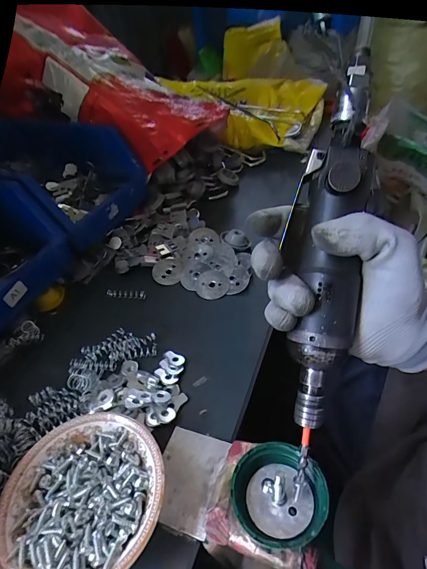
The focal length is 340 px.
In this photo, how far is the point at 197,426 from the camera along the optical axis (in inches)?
12.82

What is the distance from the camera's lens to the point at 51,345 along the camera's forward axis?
426 mm

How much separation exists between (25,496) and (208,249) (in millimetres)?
354

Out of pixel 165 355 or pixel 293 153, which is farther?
pixel 293 153

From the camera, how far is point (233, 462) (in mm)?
273

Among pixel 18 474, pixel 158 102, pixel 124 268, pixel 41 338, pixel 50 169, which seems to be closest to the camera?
pixel 18 474

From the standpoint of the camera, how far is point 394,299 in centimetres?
20.1

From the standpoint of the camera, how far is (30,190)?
0.448 m

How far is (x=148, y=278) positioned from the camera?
0.492 metres

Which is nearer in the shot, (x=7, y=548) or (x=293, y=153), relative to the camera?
(x=7, y=548)

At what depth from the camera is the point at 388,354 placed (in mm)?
230

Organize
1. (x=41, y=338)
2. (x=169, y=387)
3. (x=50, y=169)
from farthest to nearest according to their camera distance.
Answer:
(x=50, y=169) → (x=41, y=338) → (x=169, y=387)

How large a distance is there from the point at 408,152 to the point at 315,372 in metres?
1.204

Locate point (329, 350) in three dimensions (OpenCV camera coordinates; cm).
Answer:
(7.0, 4.0, 20.8)

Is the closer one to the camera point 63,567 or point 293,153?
point 63,567

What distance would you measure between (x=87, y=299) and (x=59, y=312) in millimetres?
40

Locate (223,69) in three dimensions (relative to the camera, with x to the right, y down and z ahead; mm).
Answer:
(58, -1219, 1944)

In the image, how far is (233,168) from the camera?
0.736 meters

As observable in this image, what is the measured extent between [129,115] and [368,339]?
51.6 cm

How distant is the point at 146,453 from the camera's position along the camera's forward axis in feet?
0.907

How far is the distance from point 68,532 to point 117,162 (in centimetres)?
52.0

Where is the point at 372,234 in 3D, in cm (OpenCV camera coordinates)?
(8.8, -2.7, 18.8)

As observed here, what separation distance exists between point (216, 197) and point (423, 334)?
49.5cm
